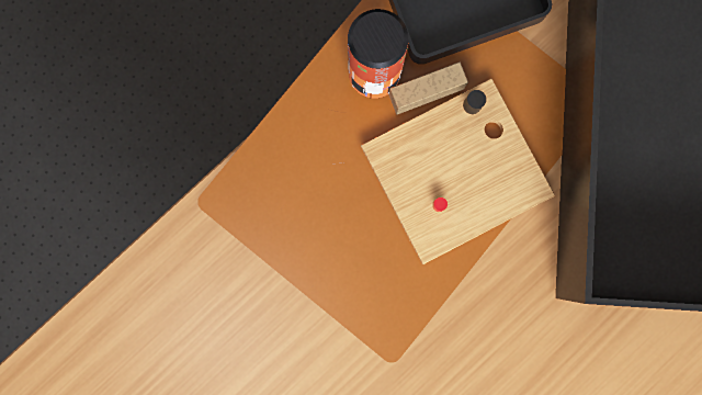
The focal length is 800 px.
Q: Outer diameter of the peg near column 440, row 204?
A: 1.3 cm
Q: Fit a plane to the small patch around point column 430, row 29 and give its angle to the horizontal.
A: 0 degrees
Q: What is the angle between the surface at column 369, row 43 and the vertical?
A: 90 degrees
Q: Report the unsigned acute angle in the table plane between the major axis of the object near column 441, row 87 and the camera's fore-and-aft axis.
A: 72 degrees
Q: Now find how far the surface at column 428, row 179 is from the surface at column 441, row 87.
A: 9.2 cm
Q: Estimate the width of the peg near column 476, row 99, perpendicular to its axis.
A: 1.9 cm
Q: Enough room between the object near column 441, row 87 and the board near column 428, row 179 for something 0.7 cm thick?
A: no
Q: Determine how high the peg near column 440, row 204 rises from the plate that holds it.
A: 1.6 cm
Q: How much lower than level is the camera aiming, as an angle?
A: 85 degrees
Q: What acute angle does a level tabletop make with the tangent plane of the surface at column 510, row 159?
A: 0 degrees
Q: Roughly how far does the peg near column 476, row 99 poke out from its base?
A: 3.0 cm
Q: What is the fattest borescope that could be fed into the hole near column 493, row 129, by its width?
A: 1.9 cm
